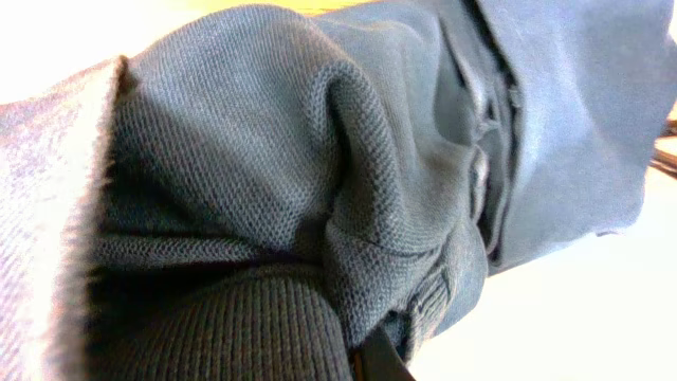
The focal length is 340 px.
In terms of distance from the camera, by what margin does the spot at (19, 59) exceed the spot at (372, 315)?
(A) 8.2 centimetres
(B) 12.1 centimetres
(A)
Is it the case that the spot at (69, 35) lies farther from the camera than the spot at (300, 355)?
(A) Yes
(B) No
(A)
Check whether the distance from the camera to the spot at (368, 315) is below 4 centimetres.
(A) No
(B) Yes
(A)
